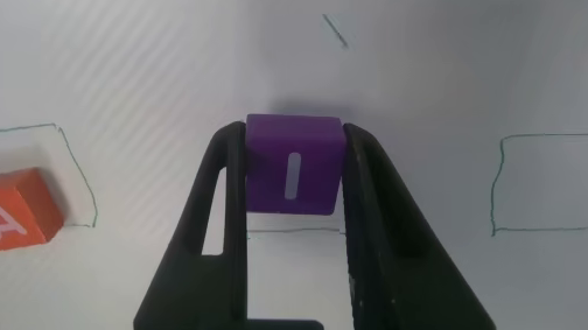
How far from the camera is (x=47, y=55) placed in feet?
0.427

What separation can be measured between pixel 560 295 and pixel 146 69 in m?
0.223

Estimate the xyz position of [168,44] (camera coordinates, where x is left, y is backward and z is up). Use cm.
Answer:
(4.5, -13.2, 4.3)

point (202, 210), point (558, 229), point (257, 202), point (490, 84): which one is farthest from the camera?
point (558, 229)

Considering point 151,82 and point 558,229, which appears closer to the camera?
point 151,82

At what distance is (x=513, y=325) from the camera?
210 millimetres

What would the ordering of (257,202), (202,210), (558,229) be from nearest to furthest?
1. (202,210)
2. (257,202)
3. (558,229)

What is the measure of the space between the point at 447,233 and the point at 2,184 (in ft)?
0.624

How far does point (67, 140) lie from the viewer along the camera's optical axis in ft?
0.479

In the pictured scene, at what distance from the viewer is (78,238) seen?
0.551 ft

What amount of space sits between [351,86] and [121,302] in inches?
6.05

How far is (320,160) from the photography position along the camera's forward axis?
119mm

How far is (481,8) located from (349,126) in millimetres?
65

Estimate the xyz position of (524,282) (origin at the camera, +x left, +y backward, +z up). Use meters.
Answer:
(-0.113, -0.197, -0.058)

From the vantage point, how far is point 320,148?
0.117 metres

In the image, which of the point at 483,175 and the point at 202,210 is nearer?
the point at 202,210

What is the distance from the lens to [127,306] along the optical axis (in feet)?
0.618

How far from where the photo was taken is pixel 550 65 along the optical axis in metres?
0.147

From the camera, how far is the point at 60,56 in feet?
0.429

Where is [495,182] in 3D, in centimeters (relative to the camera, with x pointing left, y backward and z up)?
(-8.5, -16.9, -0.7)

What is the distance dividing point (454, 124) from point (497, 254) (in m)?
0.074

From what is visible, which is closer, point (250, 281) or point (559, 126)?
point (559, 126)
